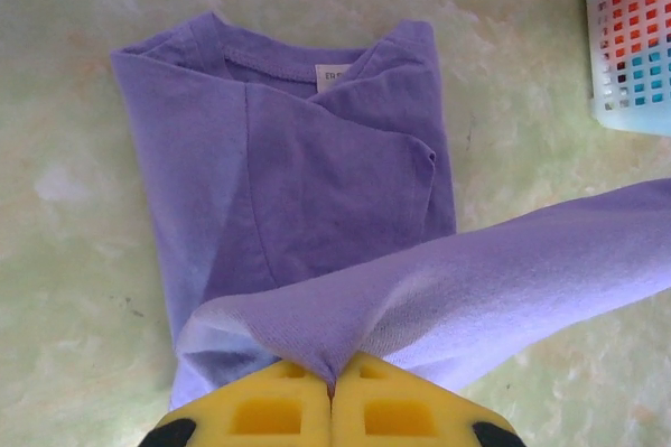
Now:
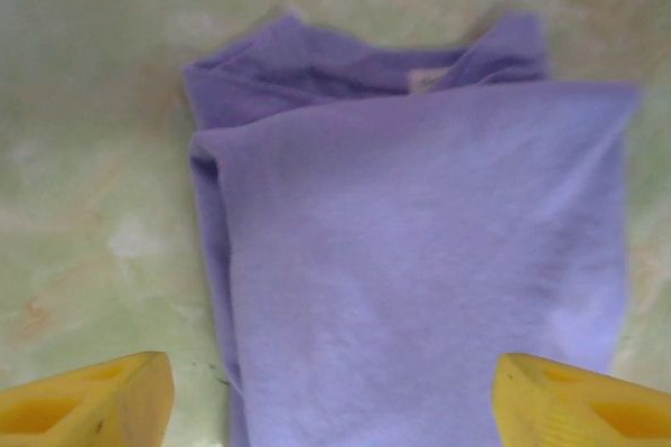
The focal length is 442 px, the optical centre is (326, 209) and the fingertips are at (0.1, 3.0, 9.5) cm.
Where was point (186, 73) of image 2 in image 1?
[114, 57]
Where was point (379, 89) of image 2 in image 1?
[288, 78]
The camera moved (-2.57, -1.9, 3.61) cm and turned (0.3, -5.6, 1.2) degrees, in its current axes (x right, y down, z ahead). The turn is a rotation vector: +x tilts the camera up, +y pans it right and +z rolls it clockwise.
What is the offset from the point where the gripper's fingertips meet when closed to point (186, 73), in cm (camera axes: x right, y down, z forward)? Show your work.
In image 1: (114, 57)
Lens distortion: too large to triangulate
Depth by eye ≈ 16.9 cm
Right of the camera = (x - centre x) · depth / focal length = (186 - 326) · 16.9 / 442 = -5.4 cm
Down from the camera = (y - centre y) · depth / focal length = (73 - 209) · 16.9 / 442 = -5.2 cm
Offset = (right, down, depth) - fingertips = (-5.4, -5.2, 16.9) - (0.1, 3.0, 9.5) = (-5.5, -8.2, 7.4) cm
Between the fingers? no
